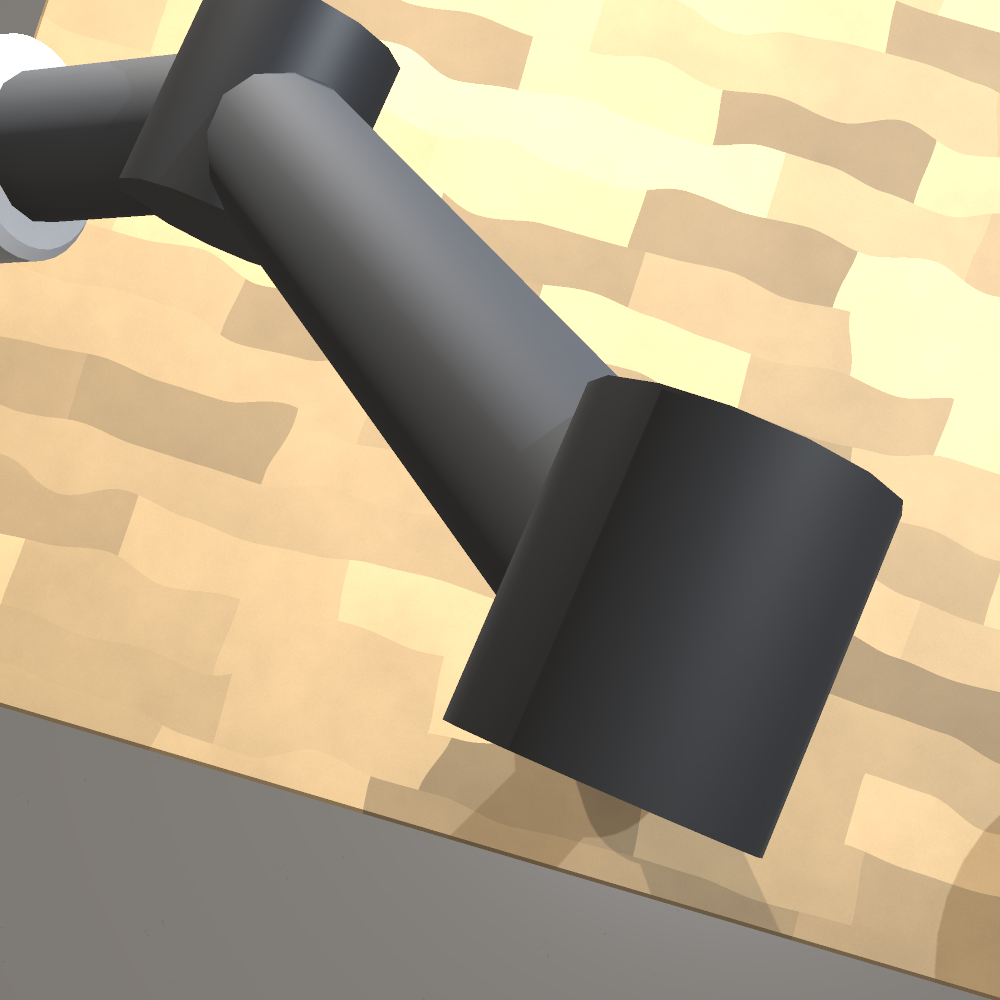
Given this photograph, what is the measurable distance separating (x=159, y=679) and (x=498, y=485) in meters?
0.586

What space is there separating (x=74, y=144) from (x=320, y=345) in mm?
127

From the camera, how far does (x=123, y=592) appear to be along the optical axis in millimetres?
853

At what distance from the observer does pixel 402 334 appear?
13.03 inches

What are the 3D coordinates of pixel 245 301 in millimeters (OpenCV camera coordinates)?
(-123, -96, 870)

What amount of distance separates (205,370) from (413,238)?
0.529m

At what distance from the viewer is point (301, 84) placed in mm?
429

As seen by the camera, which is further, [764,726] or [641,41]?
[641,41]

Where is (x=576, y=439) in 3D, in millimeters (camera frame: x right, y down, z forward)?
(12, -9, 273)

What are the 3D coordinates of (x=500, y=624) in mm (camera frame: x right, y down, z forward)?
(0, 18, 267)

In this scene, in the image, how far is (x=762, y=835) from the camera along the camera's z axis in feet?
0.861

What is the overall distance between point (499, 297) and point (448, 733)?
0.536 meters

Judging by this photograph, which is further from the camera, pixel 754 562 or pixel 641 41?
pixel 641 41

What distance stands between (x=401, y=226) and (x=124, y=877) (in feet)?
4.741

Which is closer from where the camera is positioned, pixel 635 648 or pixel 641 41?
pixel 635 648

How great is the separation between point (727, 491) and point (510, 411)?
0.180 feet

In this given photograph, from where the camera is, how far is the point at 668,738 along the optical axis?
9.87 inches

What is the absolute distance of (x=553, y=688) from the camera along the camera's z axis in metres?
0.255

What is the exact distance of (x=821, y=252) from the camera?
87.2 cm

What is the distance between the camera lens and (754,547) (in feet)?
0.833

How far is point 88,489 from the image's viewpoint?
0.859 m
